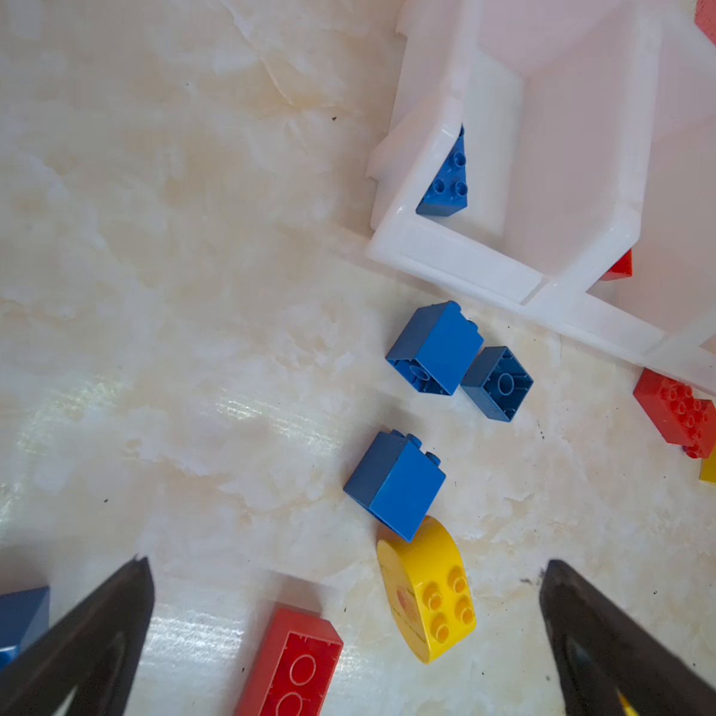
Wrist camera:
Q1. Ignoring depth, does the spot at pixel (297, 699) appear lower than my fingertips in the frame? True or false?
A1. true

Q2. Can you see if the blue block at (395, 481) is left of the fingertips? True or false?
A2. false

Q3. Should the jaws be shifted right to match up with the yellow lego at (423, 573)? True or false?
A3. true

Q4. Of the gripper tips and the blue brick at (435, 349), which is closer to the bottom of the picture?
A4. the gripper tips

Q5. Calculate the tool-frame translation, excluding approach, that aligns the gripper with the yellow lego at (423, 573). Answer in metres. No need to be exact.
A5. 0.04 metres to the right, then 0.10 metres down

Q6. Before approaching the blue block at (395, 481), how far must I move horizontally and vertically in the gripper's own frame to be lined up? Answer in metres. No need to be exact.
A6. 0.02 metres to the right, then 0.06 metres down

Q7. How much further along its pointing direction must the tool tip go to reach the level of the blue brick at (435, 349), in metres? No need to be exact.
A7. 0.13 metres

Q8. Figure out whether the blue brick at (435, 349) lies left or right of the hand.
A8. right

